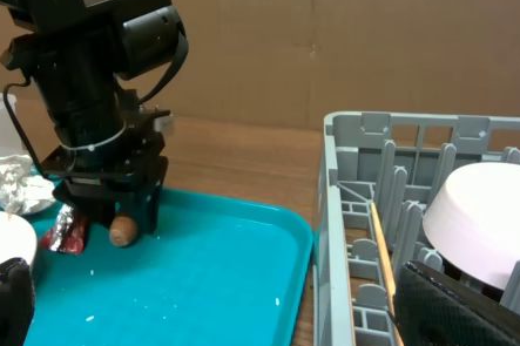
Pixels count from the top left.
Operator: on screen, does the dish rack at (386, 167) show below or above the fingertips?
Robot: The dish rack at (386, 167) appears above the fingertips in the image.
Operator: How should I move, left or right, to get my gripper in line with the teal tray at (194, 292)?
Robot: My answer: left.
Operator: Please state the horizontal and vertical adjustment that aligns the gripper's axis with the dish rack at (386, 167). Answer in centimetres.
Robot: It's 17.8 centimetres to the right and 11.7 centimetres down.
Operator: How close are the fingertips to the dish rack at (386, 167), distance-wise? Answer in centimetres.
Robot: 34.8 centimetres in a straight line.
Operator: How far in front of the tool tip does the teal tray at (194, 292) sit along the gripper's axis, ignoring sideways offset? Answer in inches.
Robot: The teal tray at (194, 292) is 6.7 inches ahead.
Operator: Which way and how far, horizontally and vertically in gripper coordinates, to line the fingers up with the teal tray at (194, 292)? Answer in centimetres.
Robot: To line the gripper up with the teal tray at (194, 292) in its own frame, it should move 1.7 centimetres to the left and 18.4 centimetres down.
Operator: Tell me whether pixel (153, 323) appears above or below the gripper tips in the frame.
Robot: Pixel (153, 323) appears below the gripper tips in the frame.
